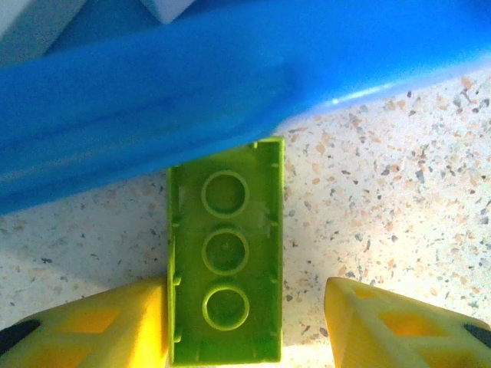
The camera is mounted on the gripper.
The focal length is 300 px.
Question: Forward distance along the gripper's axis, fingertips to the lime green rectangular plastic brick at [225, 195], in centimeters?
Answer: 0.6 centimetres

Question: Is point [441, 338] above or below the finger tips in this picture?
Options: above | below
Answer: below

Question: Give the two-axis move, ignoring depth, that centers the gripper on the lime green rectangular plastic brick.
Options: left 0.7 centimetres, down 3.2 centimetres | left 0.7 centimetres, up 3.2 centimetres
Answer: left 0.7 centimetres, up 3.2 centimetres

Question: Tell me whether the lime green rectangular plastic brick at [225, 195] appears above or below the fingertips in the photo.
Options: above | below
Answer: above

